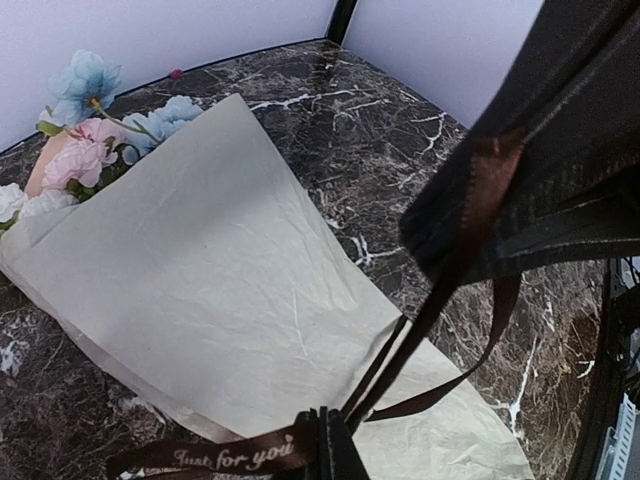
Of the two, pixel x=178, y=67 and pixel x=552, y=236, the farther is pixel x=178, y=67.
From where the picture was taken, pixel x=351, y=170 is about 39.9 cm away.
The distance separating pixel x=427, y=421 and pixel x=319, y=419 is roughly 19.3 cm.
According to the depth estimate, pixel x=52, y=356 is 19.9 cm from the camera.
